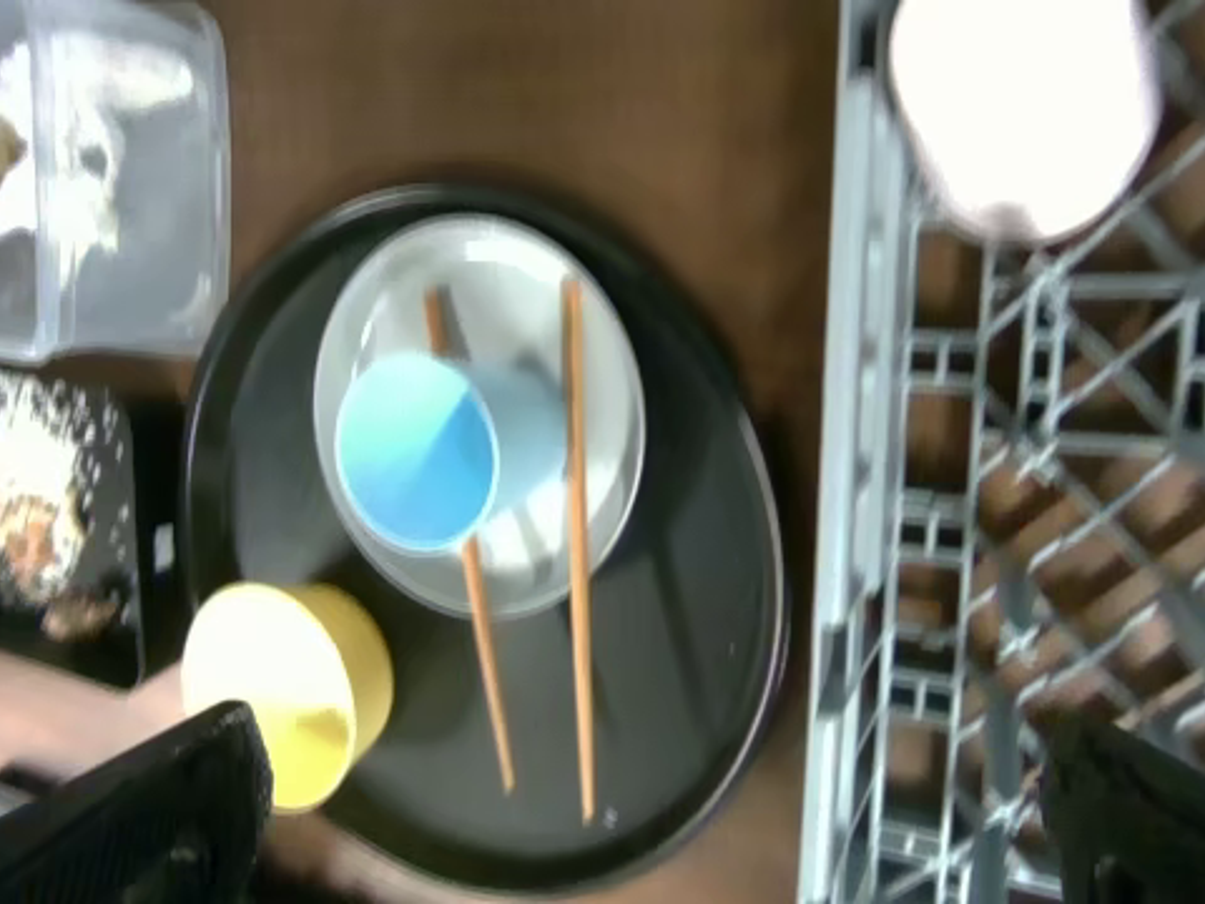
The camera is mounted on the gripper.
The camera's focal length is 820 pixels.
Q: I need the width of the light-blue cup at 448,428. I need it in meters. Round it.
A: roughly 0.10 meters
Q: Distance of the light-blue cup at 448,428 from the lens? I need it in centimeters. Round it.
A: roughly 32 centimeters
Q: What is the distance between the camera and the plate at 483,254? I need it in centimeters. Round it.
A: roughly 39 centimeters
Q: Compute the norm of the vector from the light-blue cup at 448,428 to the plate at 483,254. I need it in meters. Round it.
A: roughly 0.10 meters
